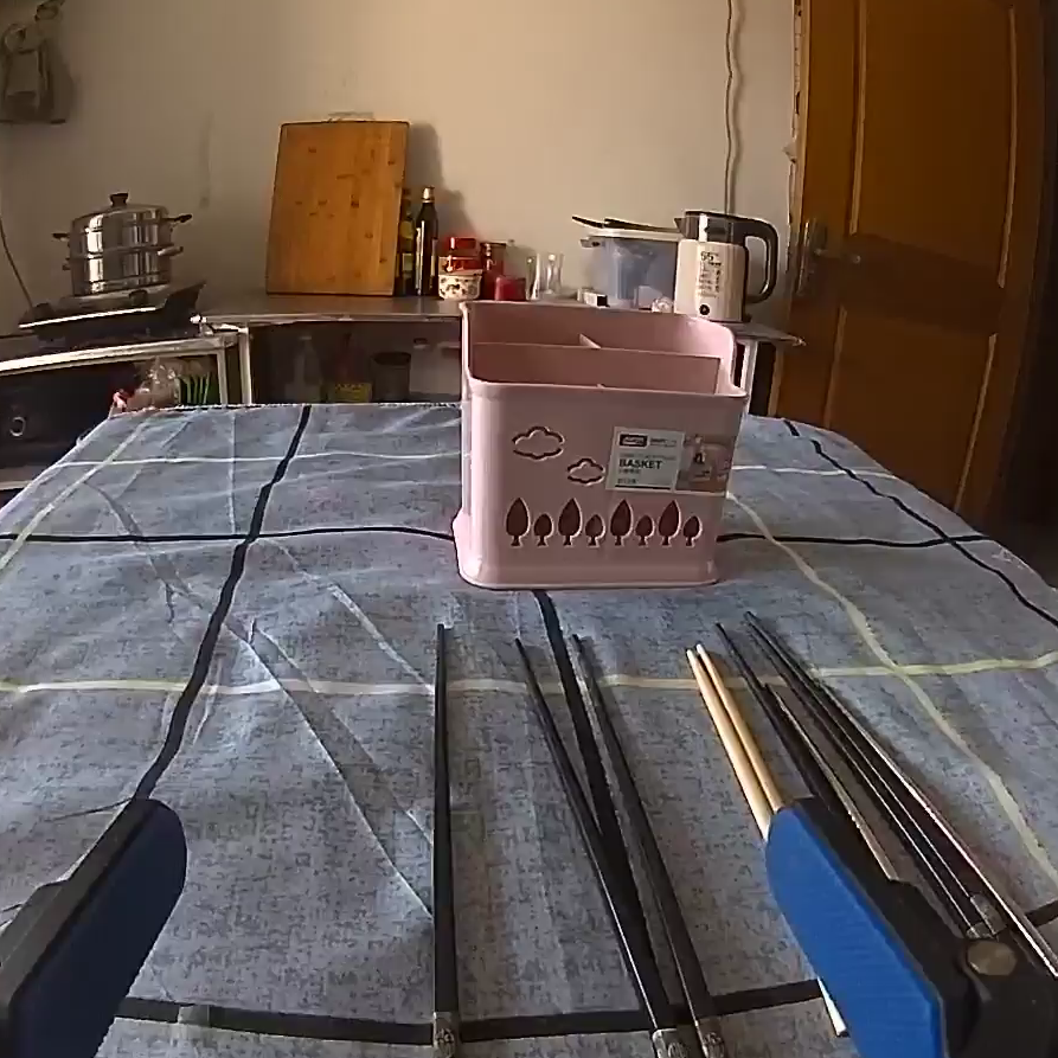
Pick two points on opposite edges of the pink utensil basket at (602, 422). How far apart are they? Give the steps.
Real span ~ 14.5 cm
Opposite edges: (462, 444), (734, 453)
Apparent span = sqrt((734 - 462)**2 + (453 - 444)**2) = 272 px
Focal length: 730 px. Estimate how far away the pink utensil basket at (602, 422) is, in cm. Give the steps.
Distance from the camera = focal length * real span / apparent span = 730 * 14.5 / 272 = 38.9 cm
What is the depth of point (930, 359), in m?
1.48
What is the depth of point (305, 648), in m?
0.32
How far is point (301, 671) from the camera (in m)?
0.31
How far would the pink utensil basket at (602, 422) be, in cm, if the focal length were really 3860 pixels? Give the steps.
Distance from the camera = focal length * real span / apparent span = 3860 * 14.5 / 272 = 205.8 cm
